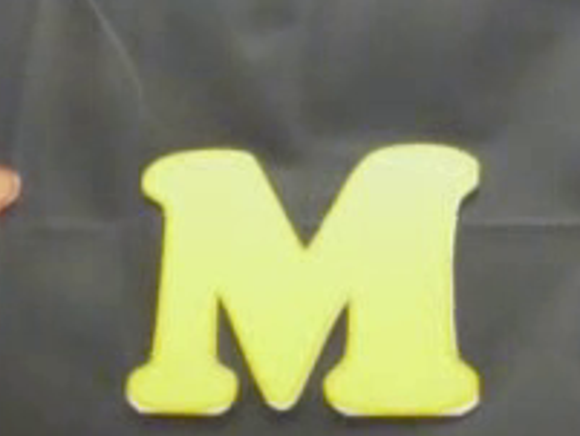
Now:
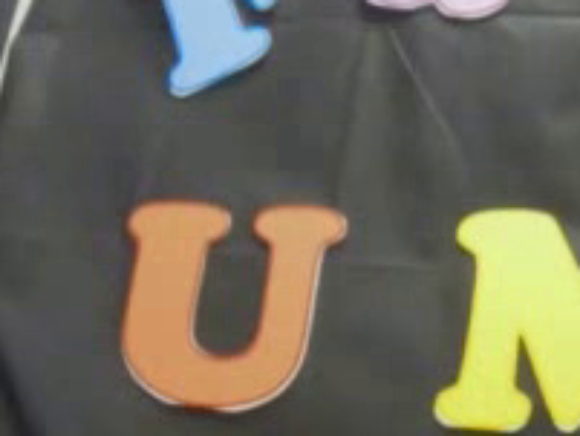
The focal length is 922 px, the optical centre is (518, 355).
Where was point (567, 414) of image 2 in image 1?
[280, 388]
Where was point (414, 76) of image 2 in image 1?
[94, 6]
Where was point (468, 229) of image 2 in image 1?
[155, 176]
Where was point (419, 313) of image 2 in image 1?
[104, 279]
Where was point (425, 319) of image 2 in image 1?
[110, 286]
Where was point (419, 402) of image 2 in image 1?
[110, 385]
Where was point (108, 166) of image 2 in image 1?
out of view
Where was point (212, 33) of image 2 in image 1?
out of view
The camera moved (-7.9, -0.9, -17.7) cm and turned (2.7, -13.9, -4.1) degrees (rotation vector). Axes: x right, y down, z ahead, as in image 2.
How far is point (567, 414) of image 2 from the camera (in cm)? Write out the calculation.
Same point in image 1: (280, 388)
Lens distortion: too large to triangulate
Depth ≈ 110.4 cm
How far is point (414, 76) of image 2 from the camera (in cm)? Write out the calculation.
Same point in image 1: (94, 6)
Lens distortion: too large to triangulate
Depth ≈ 119.6 cm
